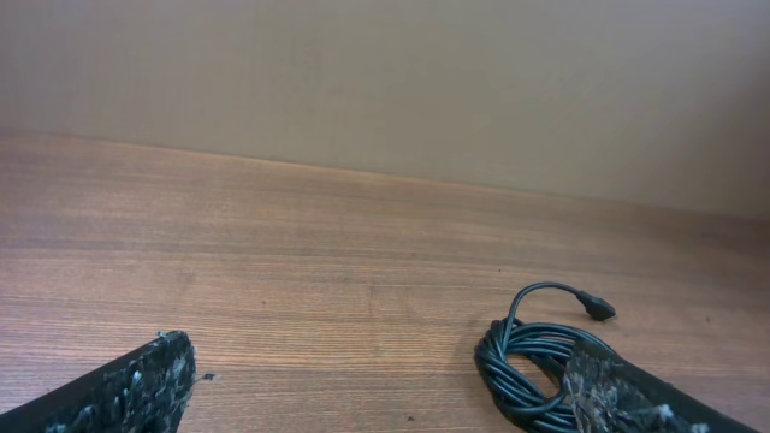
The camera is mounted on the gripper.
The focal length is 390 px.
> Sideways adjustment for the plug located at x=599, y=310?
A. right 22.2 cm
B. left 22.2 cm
A
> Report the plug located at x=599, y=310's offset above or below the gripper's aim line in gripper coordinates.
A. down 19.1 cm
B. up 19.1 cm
A
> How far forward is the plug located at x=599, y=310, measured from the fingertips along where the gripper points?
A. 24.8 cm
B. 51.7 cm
A
